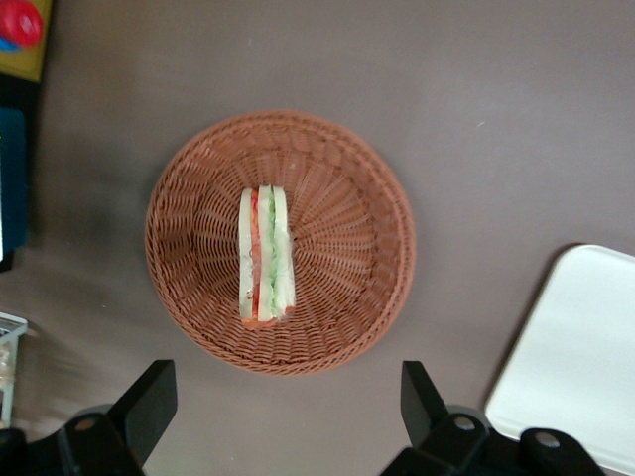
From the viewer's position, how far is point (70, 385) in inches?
21.35

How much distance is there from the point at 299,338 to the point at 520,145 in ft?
1.103

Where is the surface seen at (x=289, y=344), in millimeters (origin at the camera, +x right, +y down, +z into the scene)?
(-38, 123, 466)

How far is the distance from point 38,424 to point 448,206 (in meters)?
0.653

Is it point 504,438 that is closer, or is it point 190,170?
point 504,438

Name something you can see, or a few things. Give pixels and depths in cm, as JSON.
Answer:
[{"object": "tray", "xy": [584, 357], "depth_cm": 46.8}, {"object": "sandwich", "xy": [264, 256], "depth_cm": 38.3}]

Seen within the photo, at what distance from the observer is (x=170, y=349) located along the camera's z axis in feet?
1.693

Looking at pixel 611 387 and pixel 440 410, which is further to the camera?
pixel 611 387

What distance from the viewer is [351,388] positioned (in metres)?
0.507

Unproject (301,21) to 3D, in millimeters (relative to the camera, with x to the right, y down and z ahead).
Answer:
(-20, -237, 409)

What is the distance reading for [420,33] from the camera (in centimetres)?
40.3

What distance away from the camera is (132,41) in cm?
42.7

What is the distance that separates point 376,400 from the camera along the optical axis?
50.9 centimetres

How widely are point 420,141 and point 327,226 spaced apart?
0.140 m

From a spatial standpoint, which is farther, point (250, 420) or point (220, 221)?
point (250, 420)

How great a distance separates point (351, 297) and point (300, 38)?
0.298 meters

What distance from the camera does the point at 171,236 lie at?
0.440 meters

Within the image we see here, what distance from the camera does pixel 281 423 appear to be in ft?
1.739
